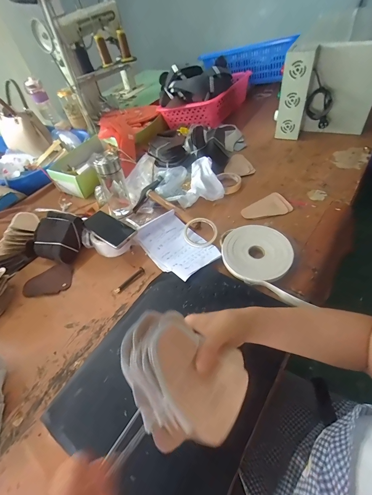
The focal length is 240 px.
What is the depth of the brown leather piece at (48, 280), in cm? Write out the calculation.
Opposite edges: (24, 296), (72, 267)
Actual size across the view ≈ 14.9 cm
Size in pixels = √((72 - 24)² + (296 - 267)²) = 56 px
Distance from the camera = focal length · actual size / size in pixels = 240 · 14.9 / 56 = 63.9 cm
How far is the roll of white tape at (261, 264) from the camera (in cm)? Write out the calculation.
Opposite edges: (221, 253), (294, 253)
Actual size across the view ≈ 17.4 cm
Size in pixels = 294 - 221 = 73 px
Distance from the camera = focal length · actual size / size in pixels = 240 · 17.4 / 73 = 57.2 cm
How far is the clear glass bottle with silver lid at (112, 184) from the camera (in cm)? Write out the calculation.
Opposite edges: (103, 152), (126, 215)
Actual size across the view ≈ 19.5 cm
Size in pixels = √((126 - 103)² + (215 - 152)²) = 67 px
Distance from the camera = focal length · actual size / size in pixels = 240 · 19.5 / 67 = 69.9 cm
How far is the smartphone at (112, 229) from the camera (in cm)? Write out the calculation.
Opposite edges: (88, 217), (128, 241)
Actual size across the view ≈ 12.6 cm
Size in pixels = √((128 - 88)² + (241 - 217)²) = 47 px
Distance from the camera = focal length · actual size / size in pixels = 240 · 12.6 / 47 = 64.3 cm
